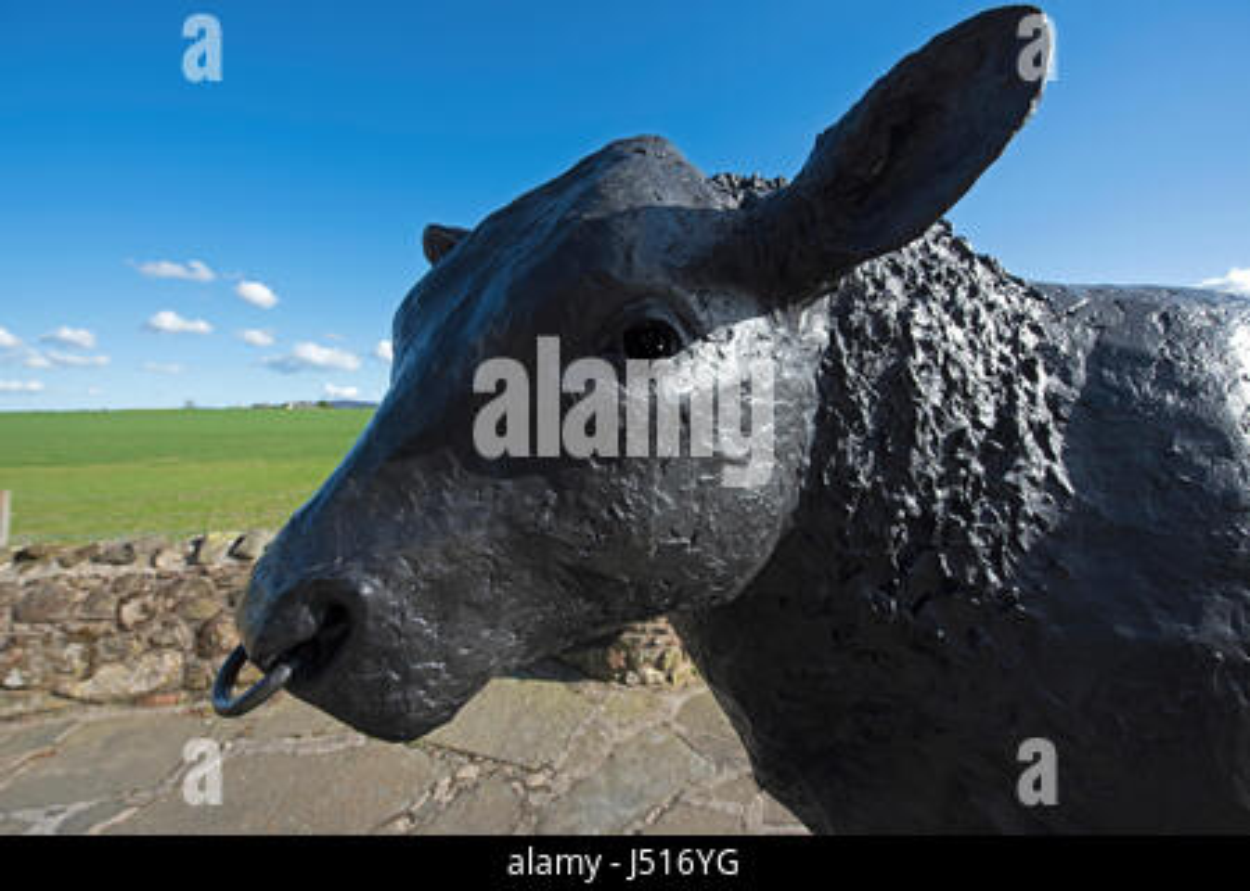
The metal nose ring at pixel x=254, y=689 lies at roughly 52.8 centimeters from the camera.
